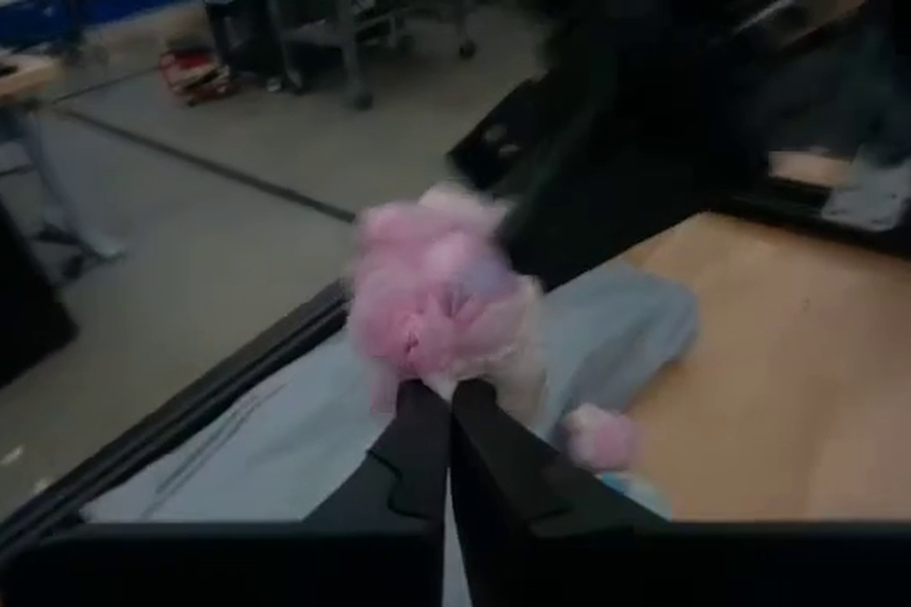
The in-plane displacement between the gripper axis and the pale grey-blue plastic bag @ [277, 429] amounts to 9.8 centimetres to the left and 15.3 centimetres down.
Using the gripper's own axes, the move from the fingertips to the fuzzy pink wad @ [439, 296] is 0.2 centimetres to the left, 1.8 centimetres up and 1.6 centimetres forward.
